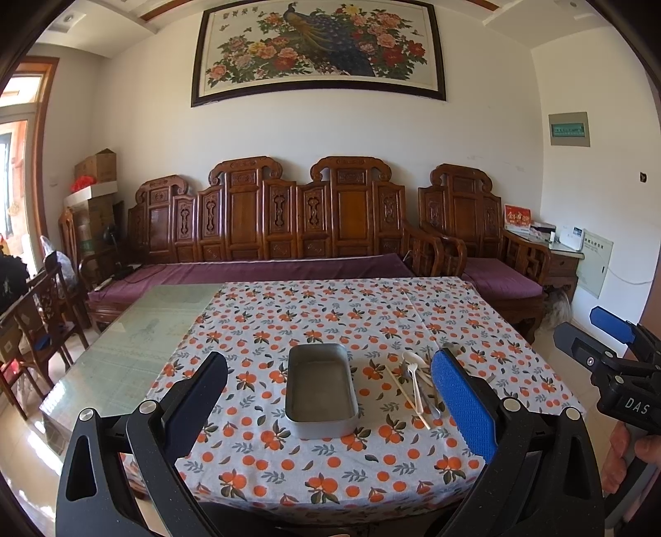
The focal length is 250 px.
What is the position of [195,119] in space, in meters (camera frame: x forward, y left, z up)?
(1.367, 0.969, 1.163)

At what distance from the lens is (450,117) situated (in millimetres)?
1395

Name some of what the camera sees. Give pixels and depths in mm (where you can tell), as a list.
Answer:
- empty grey metal tray (321, 422)
- armchair (488, 248): 1600 mm
- orange-patterned tablecloth (331, 314): 761 mm
- carved wooden bench (269, 231): 1587 mm

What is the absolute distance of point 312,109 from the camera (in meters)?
1.400

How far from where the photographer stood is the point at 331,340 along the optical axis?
646 millimetres

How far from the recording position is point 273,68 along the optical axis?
124.1 cm

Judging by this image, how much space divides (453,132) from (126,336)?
214.5 cm

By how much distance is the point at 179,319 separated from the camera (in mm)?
718

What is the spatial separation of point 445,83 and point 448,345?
183.2 cm

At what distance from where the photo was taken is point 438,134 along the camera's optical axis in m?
1.453

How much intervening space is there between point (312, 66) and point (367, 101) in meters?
0.460

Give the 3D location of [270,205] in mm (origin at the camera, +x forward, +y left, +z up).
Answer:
(1559, 383, 490)

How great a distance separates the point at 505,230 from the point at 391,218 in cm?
90.5

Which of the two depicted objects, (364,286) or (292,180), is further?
(292,180)

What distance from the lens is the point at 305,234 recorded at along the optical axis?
1.593 meters

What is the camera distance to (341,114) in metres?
1.416

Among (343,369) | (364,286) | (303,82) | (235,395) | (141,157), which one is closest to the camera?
(235,395)

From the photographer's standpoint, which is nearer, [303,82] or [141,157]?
[303,82]
